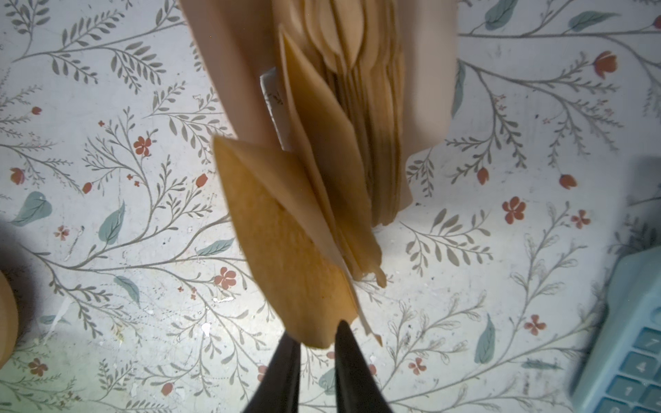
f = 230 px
Is the point at column 169, row 318 at less than 400mm from the camera? (yes/no)
=> yes
Based on this photo, what's the distance between the point at column 143, row 253 and the point at column 476, row 337?
=> 251mm
Let me know the depth of the point at column 501, row 302.
=> 166mm
What is the depth value of the point at column 89, row 88?
=> 165mm
Roughly how far is the point at column 89, row 88 from the point at column 434, row 159 in the actual scene?
=> 248mm
What's the 3D distance the point at column 501, row 302 to the point at column 190, row 273?
=> 226mm
